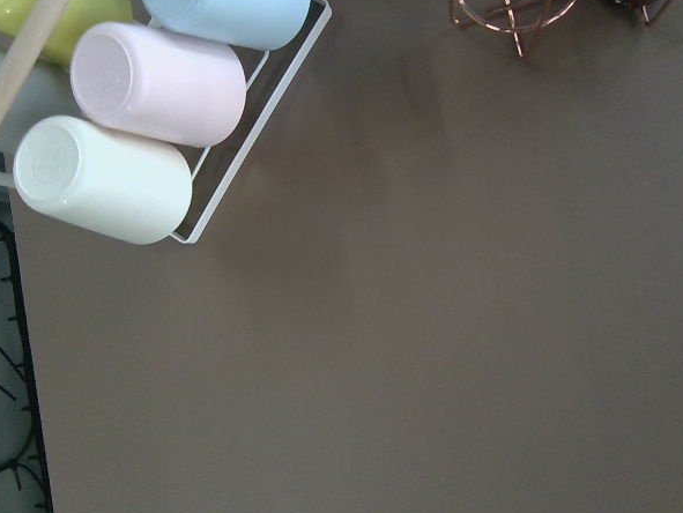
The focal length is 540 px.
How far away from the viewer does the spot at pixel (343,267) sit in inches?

about 16.2 inches

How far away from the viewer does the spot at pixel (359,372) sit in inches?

about 16.0 inches

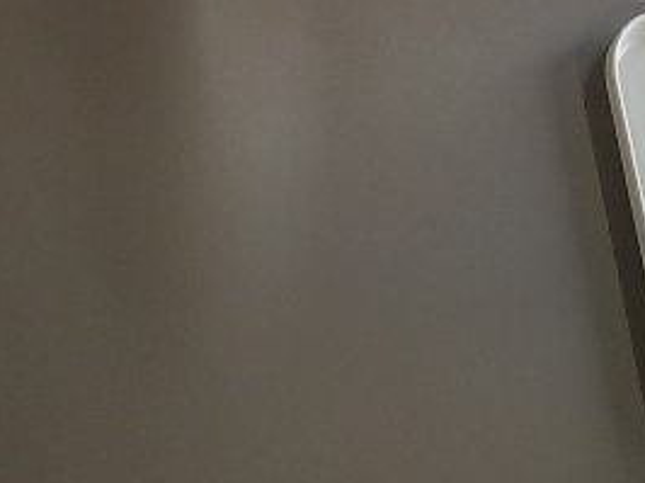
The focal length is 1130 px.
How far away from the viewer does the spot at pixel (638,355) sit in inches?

about 18.4 inches

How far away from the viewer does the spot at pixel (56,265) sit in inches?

about 16.1 inches

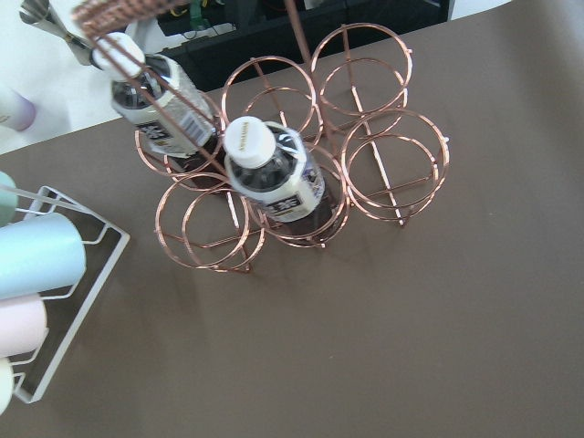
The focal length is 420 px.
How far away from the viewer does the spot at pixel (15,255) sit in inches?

about 12.0 inches

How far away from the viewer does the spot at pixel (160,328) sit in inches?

about 17.2 inches

